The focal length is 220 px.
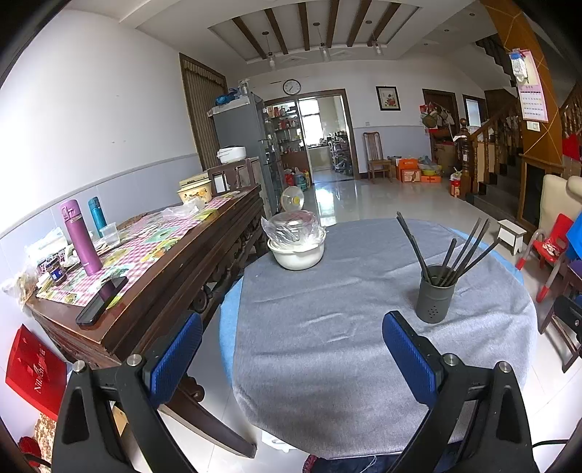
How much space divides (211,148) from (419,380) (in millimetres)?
3016

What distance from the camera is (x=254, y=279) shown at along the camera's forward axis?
666 mm

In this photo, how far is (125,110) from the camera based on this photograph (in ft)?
3.632

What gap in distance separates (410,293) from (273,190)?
278.5 cm

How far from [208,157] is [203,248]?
237.4 centimetres

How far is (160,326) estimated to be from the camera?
351 millimetres

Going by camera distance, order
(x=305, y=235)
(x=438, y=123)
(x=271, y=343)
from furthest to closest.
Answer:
(x=438, y=123)
(x=305, y=235)
(x=271, y=343)

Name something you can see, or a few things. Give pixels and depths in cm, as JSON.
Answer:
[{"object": "dark wooden sideboard", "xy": [153, 269], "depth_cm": 38.7}]

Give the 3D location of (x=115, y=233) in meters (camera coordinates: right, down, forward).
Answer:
(-0.659, -0.062, 0.654)

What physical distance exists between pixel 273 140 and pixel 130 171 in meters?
2.848

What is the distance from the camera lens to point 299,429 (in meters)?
0.250

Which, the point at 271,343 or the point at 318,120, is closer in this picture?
the point at 271,343

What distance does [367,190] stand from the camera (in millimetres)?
3624

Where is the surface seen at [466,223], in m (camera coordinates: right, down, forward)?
(1.943, -0.284, 1.882)

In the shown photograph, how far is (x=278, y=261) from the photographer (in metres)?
0.684

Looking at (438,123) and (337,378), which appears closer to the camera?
(337,378)

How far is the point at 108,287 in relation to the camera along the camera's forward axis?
0.329m

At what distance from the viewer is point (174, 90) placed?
5.590 feet
